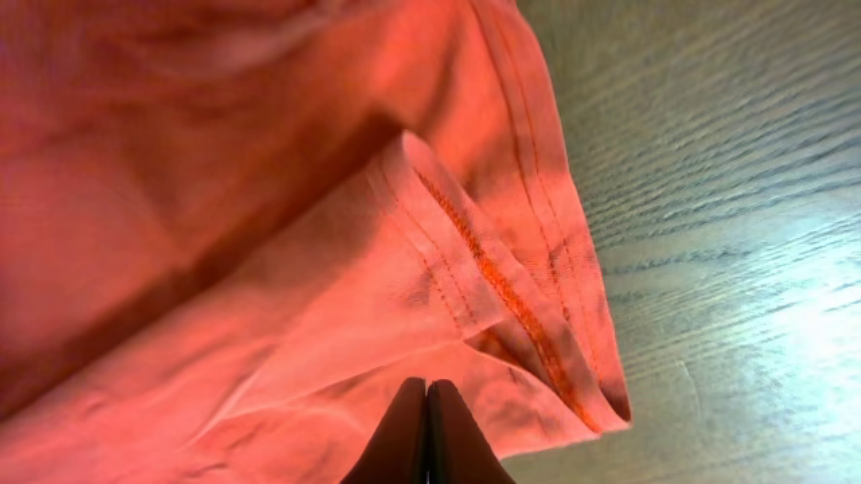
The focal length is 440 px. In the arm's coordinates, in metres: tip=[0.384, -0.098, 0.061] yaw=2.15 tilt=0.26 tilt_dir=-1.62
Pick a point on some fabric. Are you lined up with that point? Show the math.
Fabric: at (293, 234)
Going straight down, the gripper lands at: (463, 293)
Error right in the image ≈ -0.063 m
Error up in the image ≈ 0.017 m
Image right, in the arm's axes = (cos(yaw), sin(yaw)) = (cos(2.15), sin(2.15)) = (-0.547, 0.837)
Image up, in the arm's axes = (-sin(yaw), cos(yaw)) = (-0.837, -0.547)
Move = error right × image right + error up × image up = -0.063 × (-0.547, 0.837) + 0.017 × (-0.837, -0.547) = (0.020, -0.062) m
Goal = tip + move = (0.384, -0.098) + (0.020, -0.062) = (0.404, -0.160) m
Distance to move = √(0.020² + (-0.062)²) = 0.065 m
Lined up (within 0.02 m)? 0.065 ≥ 0.02, so no
